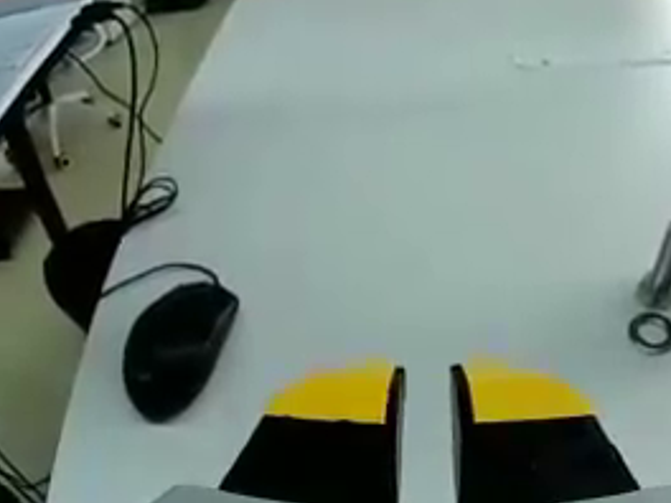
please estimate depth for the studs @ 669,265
Roughly 32.1 centimeters.

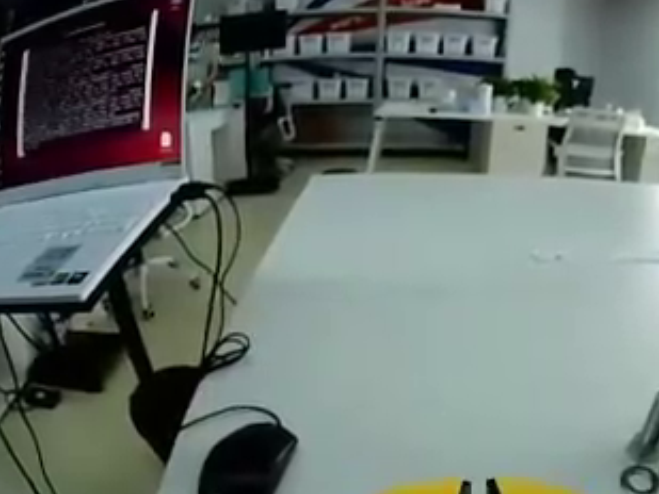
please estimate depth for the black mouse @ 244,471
Roughly 30.8 centimeters.

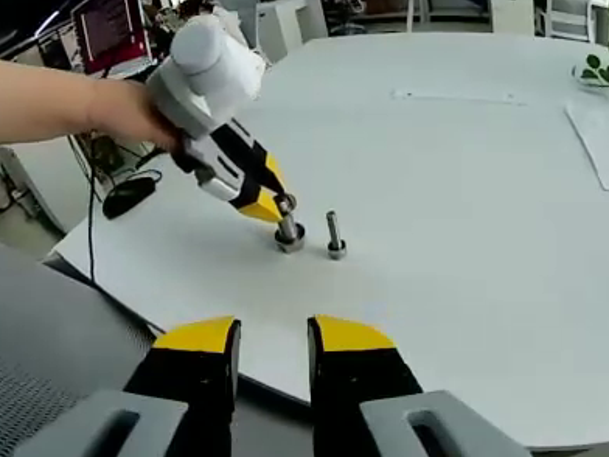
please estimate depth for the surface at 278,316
Roughly 32.0 centimeters.

